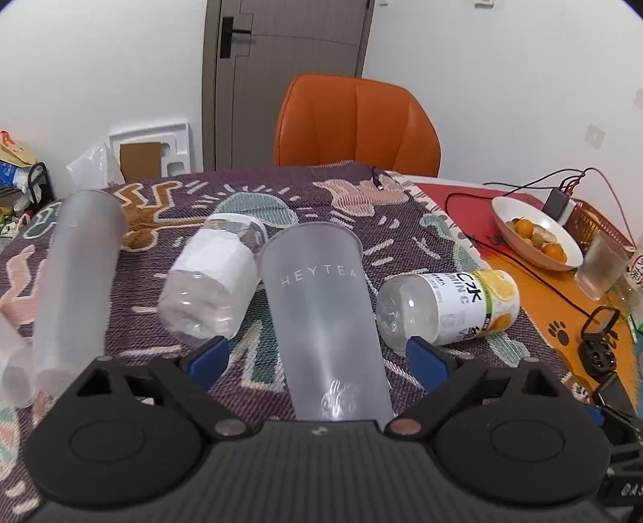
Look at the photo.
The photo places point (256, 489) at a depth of 41 millimeters.
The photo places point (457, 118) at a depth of 924 millimeters.
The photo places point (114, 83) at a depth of 1024 millimeters.
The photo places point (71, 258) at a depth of 180 millimeters.
